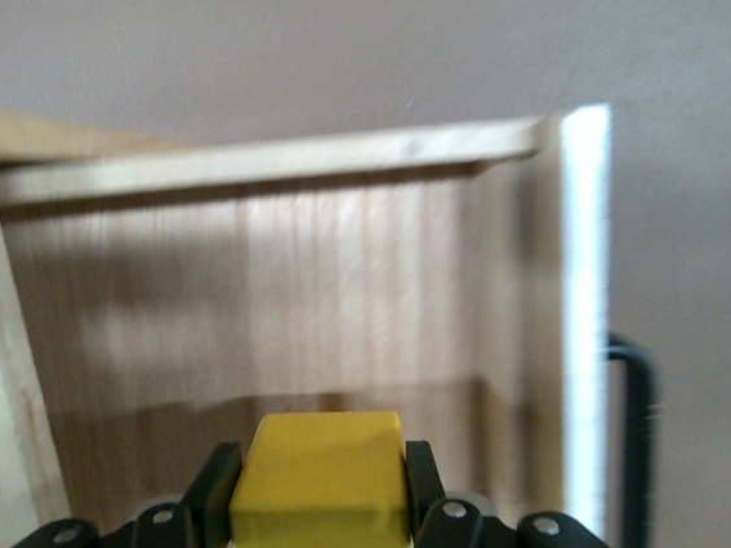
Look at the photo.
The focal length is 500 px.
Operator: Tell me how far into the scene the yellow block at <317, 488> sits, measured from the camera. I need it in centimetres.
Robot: 13.2 centimetres.
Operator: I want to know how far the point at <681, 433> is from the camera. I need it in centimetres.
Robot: 32.8 centimetres.
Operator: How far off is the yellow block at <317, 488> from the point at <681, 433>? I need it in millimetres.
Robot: 300 millimetres.
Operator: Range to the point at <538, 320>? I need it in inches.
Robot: 6.1 inches.
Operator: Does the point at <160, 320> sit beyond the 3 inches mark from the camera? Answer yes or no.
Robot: Yes.
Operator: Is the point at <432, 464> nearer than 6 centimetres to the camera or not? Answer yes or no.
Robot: No.
